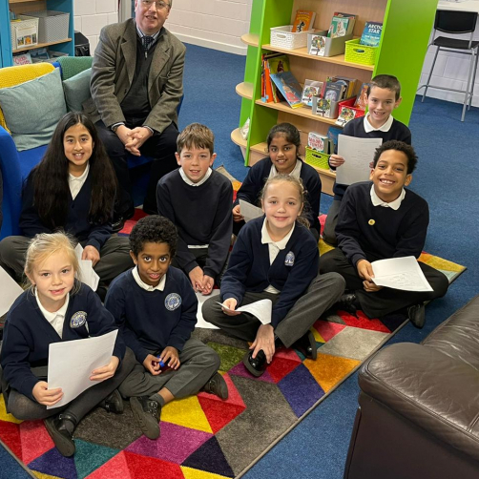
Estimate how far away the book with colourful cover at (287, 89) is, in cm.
395.3
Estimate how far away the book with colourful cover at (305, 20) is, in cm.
386.7
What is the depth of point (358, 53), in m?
3.477
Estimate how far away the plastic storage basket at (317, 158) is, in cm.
388.9
